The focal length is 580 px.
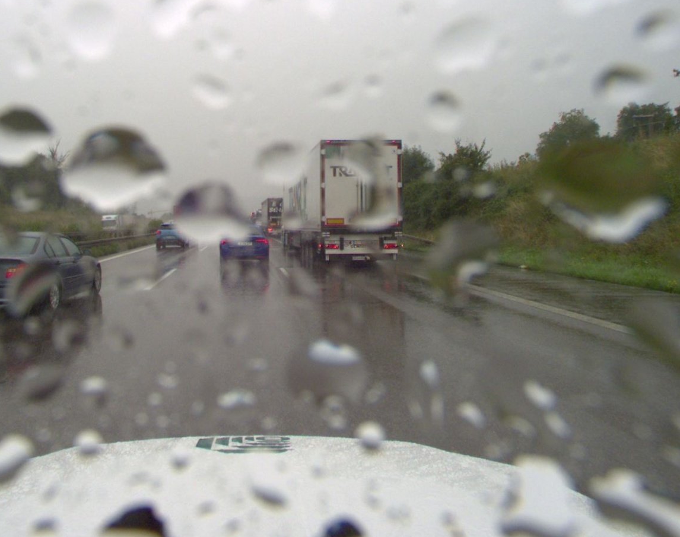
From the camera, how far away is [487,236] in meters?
31.3

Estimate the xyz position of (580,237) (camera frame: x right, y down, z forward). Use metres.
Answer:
(8.64, -1.31, 23.71)

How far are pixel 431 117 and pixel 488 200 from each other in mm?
17678

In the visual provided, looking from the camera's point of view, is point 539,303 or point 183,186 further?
point 183,186

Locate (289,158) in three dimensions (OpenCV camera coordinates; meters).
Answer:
(-1.77, -3.49, 18.05)

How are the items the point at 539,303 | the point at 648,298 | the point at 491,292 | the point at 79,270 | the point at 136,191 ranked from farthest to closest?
1. the point at 136,191
2. the point at 648,298
3. the point at 491,292
4. the point at 539,303
5. the point at 79,270

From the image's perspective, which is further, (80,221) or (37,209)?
(80,221)

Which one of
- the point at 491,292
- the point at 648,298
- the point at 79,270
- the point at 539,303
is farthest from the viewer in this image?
the point at 648,298

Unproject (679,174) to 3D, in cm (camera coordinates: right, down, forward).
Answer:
(1136, -337, 2228)

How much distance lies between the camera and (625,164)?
1067 inches

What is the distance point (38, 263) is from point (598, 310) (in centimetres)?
906

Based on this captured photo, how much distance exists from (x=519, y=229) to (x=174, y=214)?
5398 cm

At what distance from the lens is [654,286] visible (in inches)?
548

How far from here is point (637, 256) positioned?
64.1 feet

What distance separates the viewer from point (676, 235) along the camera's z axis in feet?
62.5

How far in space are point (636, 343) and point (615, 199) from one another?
16.9 metres

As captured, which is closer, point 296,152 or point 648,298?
point 648,298

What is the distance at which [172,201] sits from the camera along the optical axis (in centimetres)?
7250

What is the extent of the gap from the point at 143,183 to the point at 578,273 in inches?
2527

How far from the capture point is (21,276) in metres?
8.42

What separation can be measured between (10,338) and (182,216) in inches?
2657

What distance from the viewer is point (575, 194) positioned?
88.7 feet

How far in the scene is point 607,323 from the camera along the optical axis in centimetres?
907
